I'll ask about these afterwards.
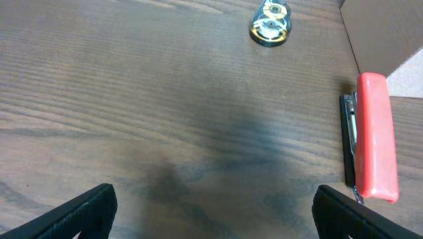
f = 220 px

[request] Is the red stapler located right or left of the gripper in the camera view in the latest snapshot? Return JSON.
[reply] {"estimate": "right"}
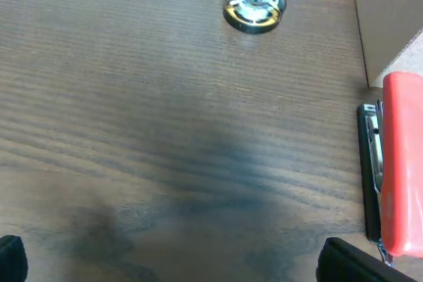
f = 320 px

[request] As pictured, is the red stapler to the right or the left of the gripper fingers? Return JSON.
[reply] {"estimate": "right"}
